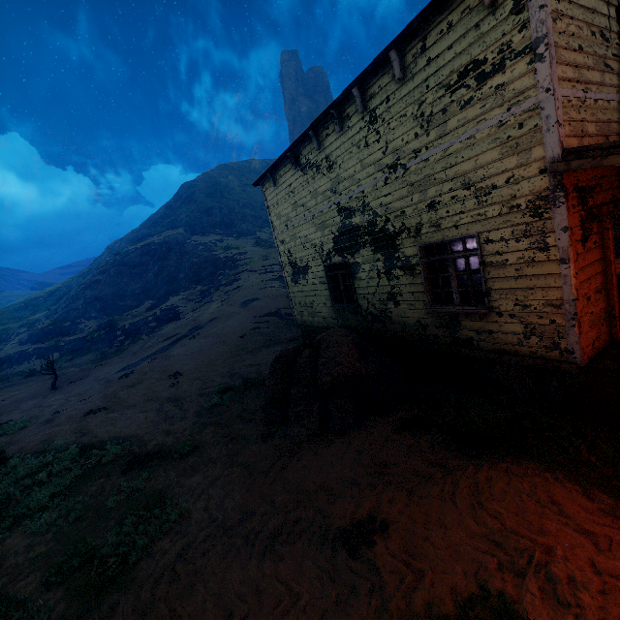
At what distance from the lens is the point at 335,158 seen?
8.40m

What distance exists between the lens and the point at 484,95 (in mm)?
4961

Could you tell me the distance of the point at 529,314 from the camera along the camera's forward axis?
5.33 metres

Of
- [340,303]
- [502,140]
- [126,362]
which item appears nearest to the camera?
[502,140]

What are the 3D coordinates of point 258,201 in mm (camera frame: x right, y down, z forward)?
(-8380, -17622, 50125)

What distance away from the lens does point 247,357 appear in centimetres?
1405

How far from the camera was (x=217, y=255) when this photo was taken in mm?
33438

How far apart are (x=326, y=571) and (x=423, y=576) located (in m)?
1.10

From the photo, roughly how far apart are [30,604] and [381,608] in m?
4.56

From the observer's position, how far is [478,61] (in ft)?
16.1

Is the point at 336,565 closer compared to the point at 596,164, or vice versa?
the point at 336,565

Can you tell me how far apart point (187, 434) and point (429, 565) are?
6.43 metres

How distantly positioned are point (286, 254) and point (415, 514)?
10.1 metres

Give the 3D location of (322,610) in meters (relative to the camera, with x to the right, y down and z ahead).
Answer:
(0.13, 3.20, 3.29)

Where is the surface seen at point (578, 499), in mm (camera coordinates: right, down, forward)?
(3303, 2327, 3809)

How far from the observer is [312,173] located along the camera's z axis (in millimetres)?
9500

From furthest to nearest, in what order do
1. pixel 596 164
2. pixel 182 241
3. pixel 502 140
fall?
1. pixel 182 241
2. pixel 502 140
3. pixel 596 164

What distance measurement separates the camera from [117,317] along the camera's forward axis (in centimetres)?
2956

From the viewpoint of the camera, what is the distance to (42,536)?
5516 mm

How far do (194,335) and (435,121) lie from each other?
16.8 metres

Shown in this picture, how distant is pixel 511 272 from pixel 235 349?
42.3 feet

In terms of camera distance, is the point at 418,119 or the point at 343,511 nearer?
the point at 343,511

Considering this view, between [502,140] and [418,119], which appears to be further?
[418,119]
